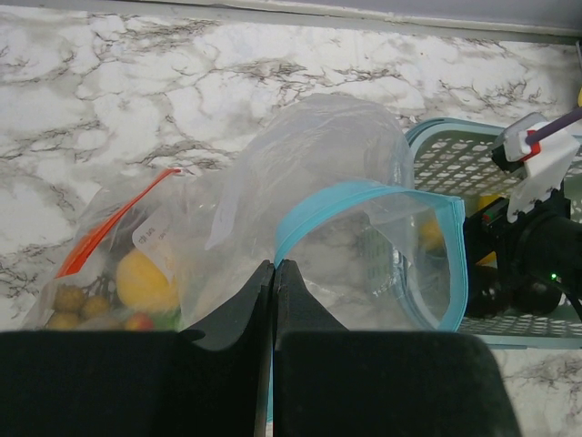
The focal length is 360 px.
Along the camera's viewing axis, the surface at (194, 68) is 19.0 inches out.
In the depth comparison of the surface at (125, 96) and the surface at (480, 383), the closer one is the surface at (480, 383).
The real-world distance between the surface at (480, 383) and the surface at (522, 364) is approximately 21.5 inches.
